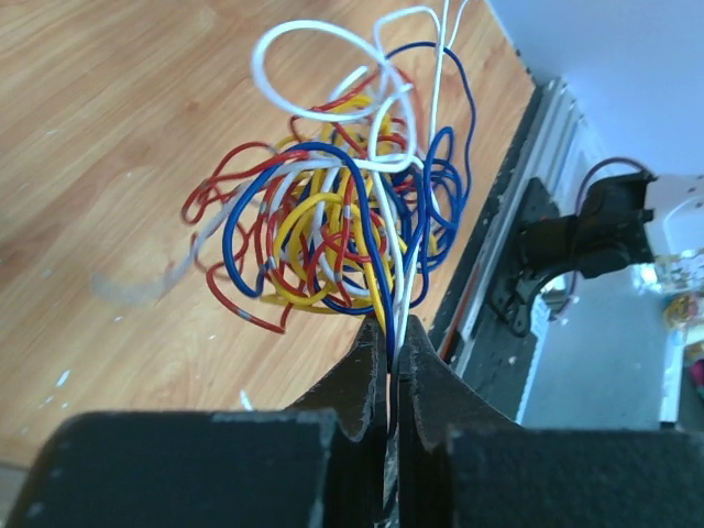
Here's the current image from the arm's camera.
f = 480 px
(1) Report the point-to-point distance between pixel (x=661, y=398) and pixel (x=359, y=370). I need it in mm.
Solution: 882 mm
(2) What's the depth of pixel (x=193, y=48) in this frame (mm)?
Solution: 322 mm
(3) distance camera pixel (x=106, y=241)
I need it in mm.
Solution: 274 mm
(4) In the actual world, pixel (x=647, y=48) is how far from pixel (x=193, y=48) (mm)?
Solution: 590 mm
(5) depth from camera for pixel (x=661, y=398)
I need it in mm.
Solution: 766 mm
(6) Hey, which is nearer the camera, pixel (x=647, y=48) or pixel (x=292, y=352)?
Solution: pixel (x=292, y=352)
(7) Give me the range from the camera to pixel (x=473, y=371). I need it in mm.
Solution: 455 mm
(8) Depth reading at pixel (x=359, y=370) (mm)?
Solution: 96 mm
